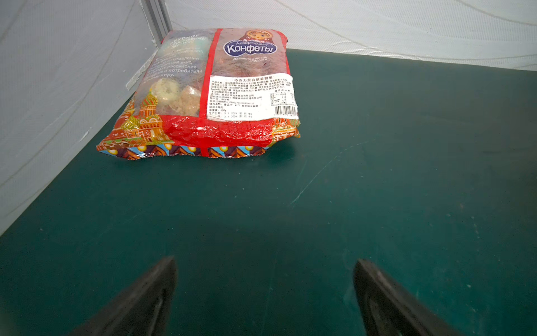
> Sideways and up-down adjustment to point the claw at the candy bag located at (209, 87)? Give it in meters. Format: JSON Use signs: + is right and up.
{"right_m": -0.065, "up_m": 0.064}
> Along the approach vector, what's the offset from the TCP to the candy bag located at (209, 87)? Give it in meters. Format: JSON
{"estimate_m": 0.167}
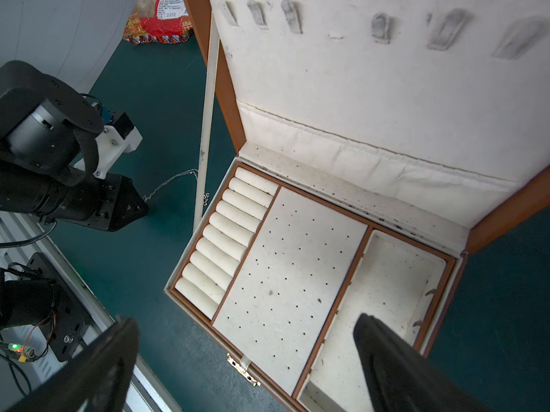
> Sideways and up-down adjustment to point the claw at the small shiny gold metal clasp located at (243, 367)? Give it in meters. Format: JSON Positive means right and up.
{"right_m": -0.002, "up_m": -0.127}
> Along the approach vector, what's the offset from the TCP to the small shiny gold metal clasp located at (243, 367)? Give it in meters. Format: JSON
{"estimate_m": 0.059}
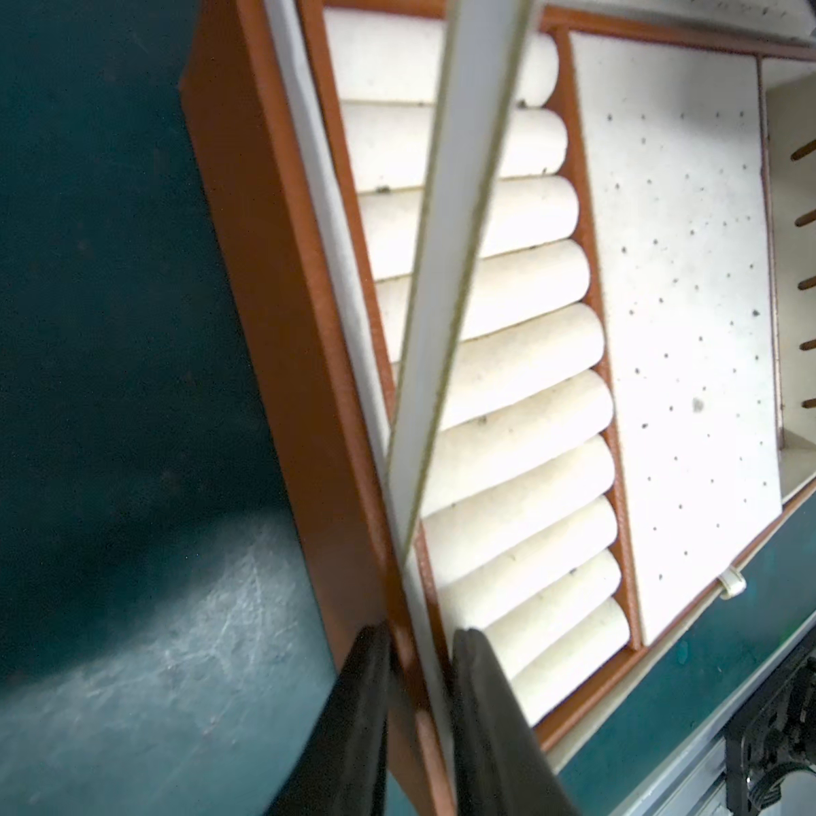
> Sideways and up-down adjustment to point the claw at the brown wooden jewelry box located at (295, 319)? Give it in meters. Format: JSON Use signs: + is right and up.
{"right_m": -0.023, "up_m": 0.063}
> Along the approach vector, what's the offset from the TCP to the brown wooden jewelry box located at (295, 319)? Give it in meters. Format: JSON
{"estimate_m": 0.016}
